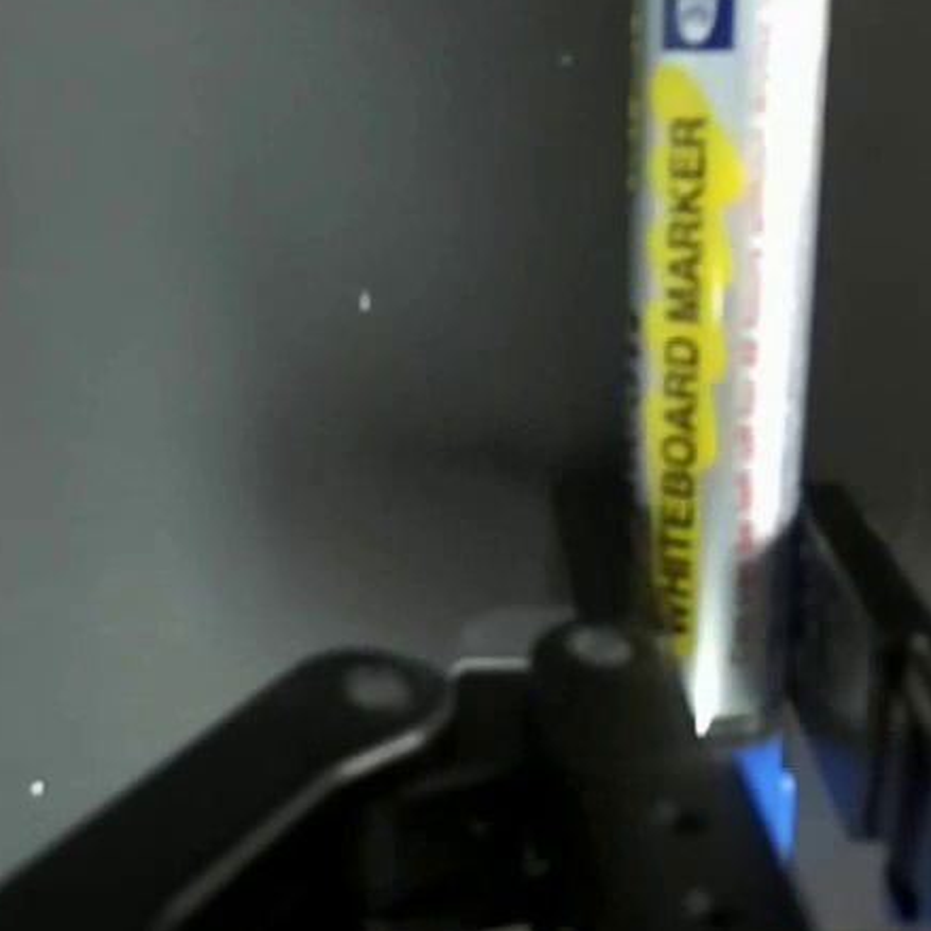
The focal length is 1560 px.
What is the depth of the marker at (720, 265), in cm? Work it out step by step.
True span ≈ 1.8 cm
Endpoints: (631, 261), (813, 270)
Apparent span = √((813 − 631)² + (270 − 261)²) = 182 px
Depth = focal length × true span / apparent span = 1560 × 1.8 / 182 = 15.4 cm
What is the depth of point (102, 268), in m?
0.17
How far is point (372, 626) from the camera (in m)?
0.18
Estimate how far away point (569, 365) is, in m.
0.17
